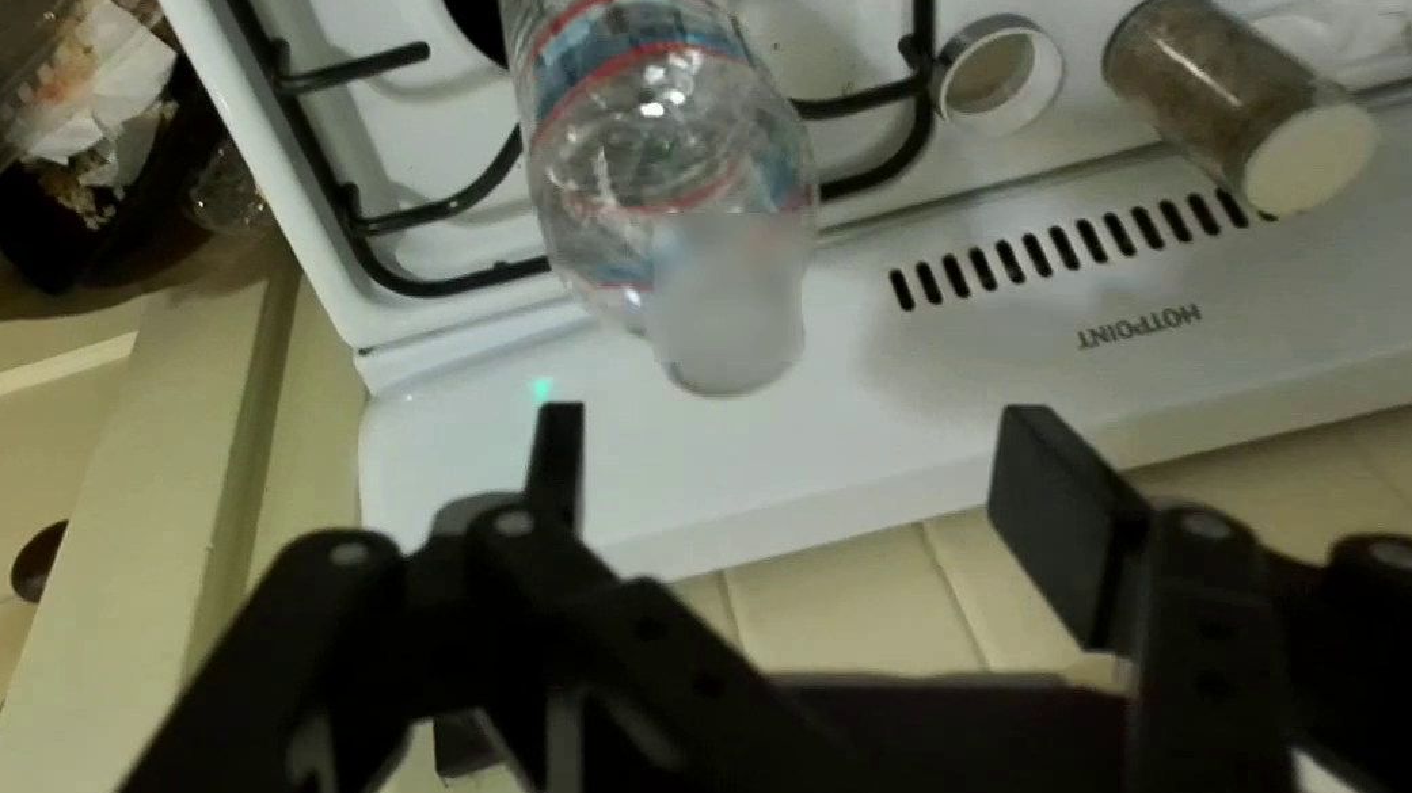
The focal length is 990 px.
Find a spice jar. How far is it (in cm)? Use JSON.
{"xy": [1256, 118], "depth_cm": 31.0}
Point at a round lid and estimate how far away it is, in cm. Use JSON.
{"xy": [1310, 155], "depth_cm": 30.8}
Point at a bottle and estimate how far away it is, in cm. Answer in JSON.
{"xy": [666, 134], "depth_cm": 18.2}
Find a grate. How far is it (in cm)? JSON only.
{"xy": [1172, 222], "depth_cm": 39.1}
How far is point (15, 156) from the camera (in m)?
0.528
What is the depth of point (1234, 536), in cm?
11.8
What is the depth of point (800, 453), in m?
0.375
